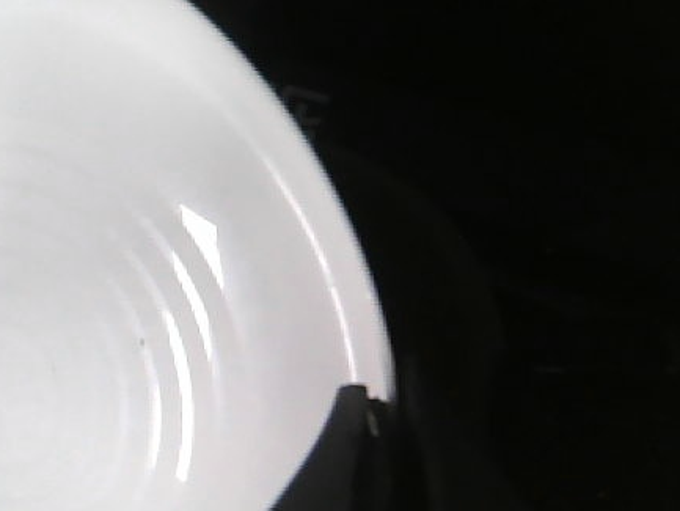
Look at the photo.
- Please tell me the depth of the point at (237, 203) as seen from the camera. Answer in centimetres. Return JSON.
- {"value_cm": 13.0}
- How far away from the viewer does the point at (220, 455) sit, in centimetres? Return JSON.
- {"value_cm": 13.2}
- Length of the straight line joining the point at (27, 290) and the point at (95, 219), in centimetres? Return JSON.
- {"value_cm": 1.7}
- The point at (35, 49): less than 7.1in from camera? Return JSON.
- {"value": true}
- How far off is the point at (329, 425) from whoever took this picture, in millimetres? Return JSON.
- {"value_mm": 87}
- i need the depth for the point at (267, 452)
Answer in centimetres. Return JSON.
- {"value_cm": 12.8}
